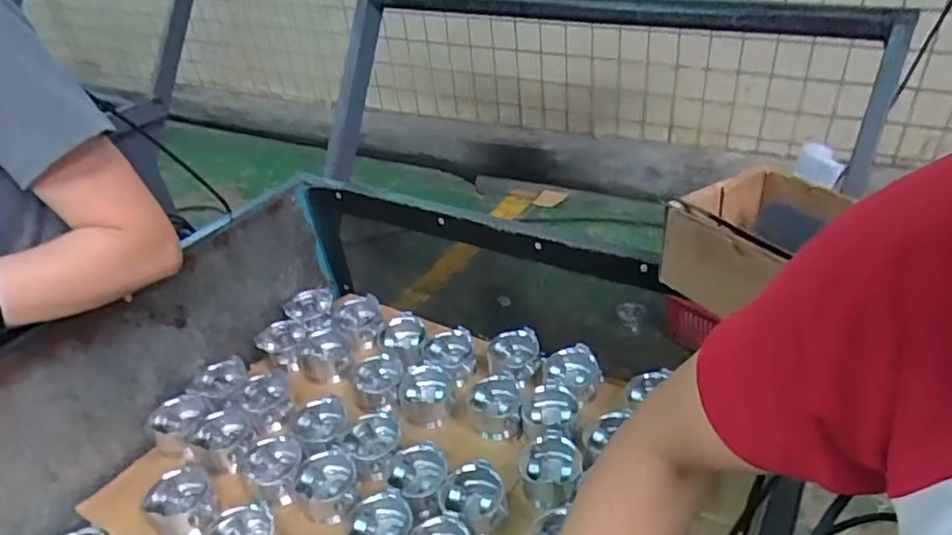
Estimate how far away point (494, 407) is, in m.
0.80
